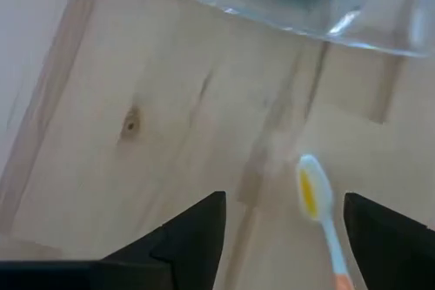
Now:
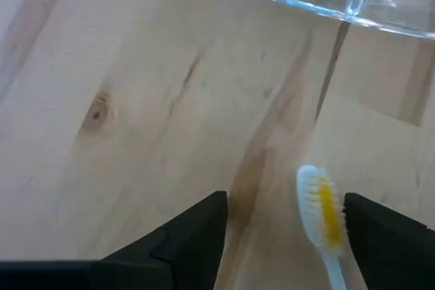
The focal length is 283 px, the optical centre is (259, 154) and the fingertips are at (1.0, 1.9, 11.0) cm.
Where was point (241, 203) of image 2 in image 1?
[249, 190]
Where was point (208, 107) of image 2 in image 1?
[220, 115]
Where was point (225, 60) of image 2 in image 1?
[231, 76]
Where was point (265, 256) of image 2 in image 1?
[271, 230]
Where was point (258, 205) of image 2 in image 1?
[263, 191]
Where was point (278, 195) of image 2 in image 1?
[279, 182]
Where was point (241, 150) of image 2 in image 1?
[248, 148]
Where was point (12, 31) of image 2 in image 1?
[54, 55]
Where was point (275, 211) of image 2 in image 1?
[276, 194]
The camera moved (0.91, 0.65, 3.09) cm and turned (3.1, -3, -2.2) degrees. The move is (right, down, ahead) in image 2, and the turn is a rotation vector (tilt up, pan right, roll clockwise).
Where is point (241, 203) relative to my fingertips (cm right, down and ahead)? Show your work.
Same point in image 1: (249, 190)
Lens distortion: small
Corrected for the turn = (249, 190) rotated by (-3.1, 3, 2.2) degrees = (262, 206)
Shift in x = 262 - 241 = 21 px
Pixels from centre = 262 - 259 = 3 px
Depth = (focal length * move right - pixels from centre * move ahead) / shift = (283 * 0.91 - 3 * 3.09) / 21 = (257.53 - 9.27) / 21 = 248.26 / 21 = 11.8 cm
Right of the camera = (x - centre x) * depth / focal length = (241 - 259) * 11.8 / 283 = -0.8 cm
Down from the camera = (y - centre y) * depth / focal length = (203 - 154) * 11.8 / 283 = 2.0 cm
From the fingertips = (right, down, depth) - fingertips = (-0.8, 2.0, 11.8) - (1.0, 1.9, 11.0) = (-1.8, 0.1, 0.8) cm
Between the fingers? maybe
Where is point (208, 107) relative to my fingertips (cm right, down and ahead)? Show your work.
Same point in image 1: (220, 115)
Lens distortion: small
Corrected for the turn = (220, 115) rotated by (-3.1, 3, 2.2) degrees = (236, 130)
Shift in x = 236 - 208 = 28 px
Pixels from centre = 236 - 259 = -23 px
Depth = (focal length * move right - pixels from centre * move ahead) / shift = (283 * 0.91 - (-23) * 3.09) / 28 = (257.53 - (-71.07)) / 28 = 328.6 / 28 = 11.7 cm
Right of the camera = (x - centre x) * depth / focal length = (208 - 259) * 11.7 / 283 = -2.1 cm
Down from the camera = (y - centre y) * depth / focal length = (107 - 154) * 11.7 / 283 = -1.9 cm
From the fingertips = (right, down, depth) - fingertips = (-2.1, -1.9, 11.7) - (1.0, 1.9, 11.0) = (-3.1, -3.8, 0.7) cm
Between the fingers? no
